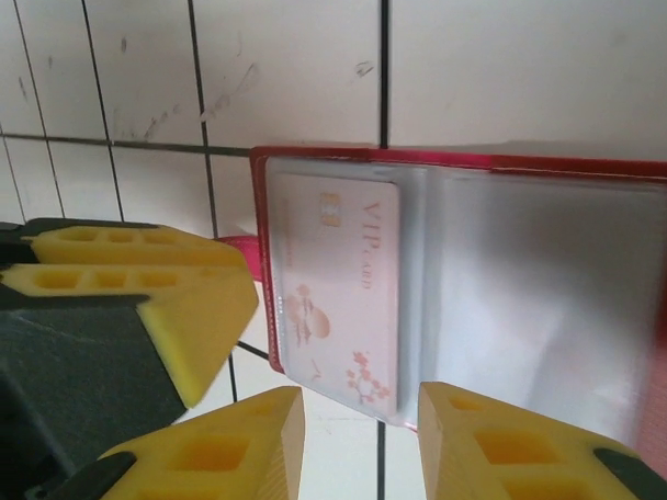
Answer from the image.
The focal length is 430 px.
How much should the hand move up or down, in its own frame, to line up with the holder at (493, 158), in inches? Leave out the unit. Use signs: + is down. -1.6
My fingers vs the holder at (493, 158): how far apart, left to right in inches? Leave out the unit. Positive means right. 1.5
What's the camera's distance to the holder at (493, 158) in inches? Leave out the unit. 4.8
